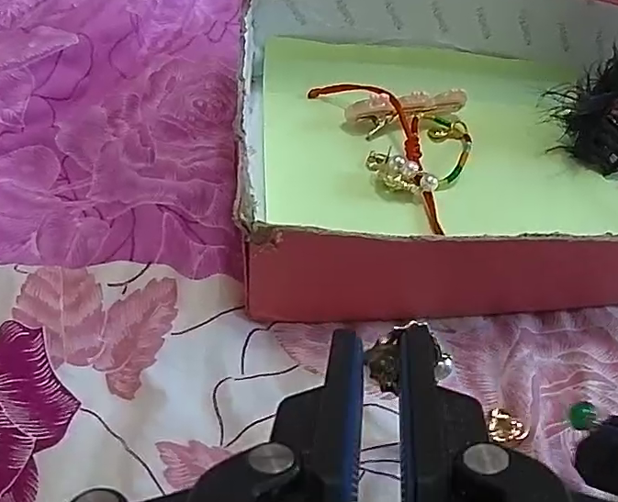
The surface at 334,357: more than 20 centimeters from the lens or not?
No
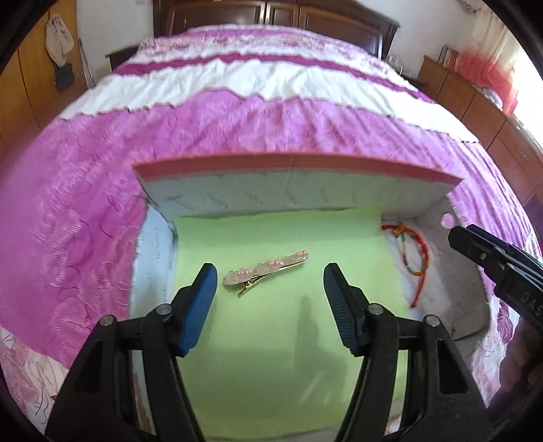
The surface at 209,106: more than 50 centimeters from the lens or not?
No
